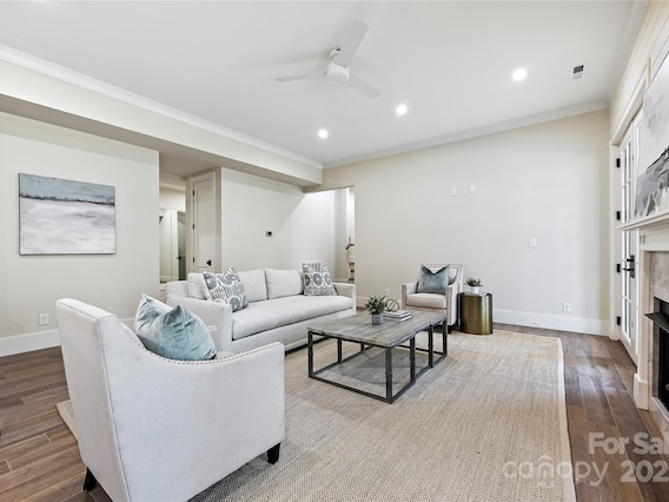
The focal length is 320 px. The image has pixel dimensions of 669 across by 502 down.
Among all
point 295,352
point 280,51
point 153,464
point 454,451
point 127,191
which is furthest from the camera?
point 127,191

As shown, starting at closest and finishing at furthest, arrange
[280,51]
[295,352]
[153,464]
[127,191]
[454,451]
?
[153,464] < [454,451] < [280,51] < [295,352] < [127,191]

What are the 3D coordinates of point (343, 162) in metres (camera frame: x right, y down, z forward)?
(0.17, -1.71, 6.09)

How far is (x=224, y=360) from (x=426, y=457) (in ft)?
3.76

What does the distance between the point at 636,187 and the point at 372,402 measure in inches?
94.8

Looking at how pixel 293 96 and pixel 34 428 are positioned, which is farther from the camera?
pixel 293 96

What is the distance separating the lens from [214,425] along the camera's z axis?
130cm

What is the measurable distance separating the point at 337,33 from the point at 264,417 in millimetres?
2745

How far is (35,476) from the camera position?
1520mm

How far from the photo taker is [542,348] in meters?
3.34

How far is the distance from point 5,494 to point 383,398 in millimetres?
1992

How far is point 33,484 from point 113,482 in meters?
0.71

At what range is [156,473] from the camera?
113 cm

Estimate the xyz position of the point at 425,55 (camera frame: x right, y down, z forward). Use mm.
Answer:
(813, -1738, 2816)

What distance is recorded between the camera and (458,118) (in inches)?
165

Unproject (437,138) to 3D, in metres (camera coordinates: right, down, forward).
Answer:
(1.60, -1.75, 4.91)

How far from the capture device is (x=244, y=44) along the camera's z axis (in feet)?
8.72

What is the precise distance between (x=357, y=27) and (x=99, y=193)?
3484mm

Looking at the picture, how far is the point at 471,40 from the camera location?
8.55 feet

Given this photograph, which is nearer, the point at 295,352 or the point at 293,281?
the point at 295,352

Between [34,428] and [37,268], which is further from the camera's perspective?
[37,268]

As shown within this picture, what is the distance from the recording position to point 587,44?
268cm

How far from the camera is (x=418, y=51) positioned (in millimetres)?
2746
